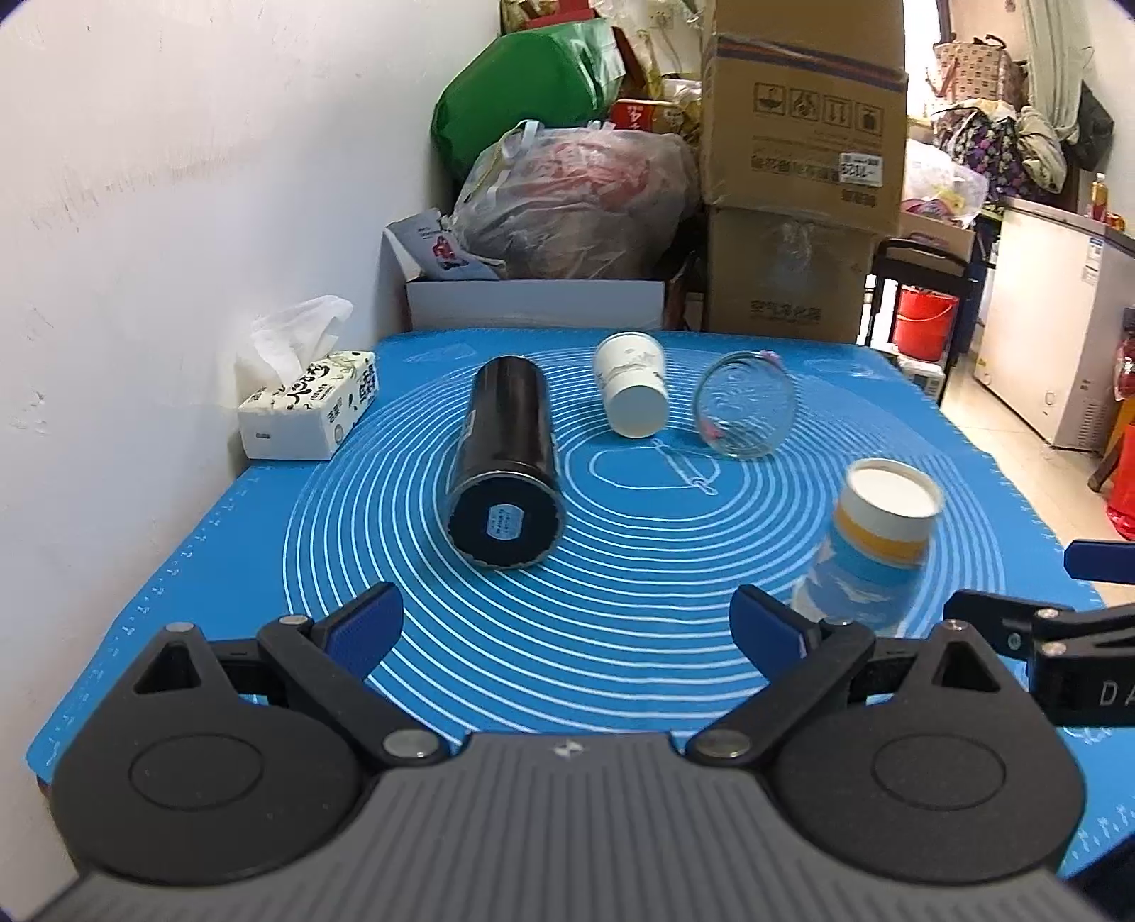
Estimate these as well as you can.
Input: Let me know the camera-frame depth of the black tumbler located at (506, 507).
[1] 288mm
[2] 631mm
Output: [1] 288mm
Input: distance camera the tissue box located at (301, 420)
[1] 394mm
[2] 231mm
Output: [1] 394mm
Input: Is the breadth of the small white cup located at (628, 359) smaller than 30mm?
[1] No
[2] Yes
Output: [1] No
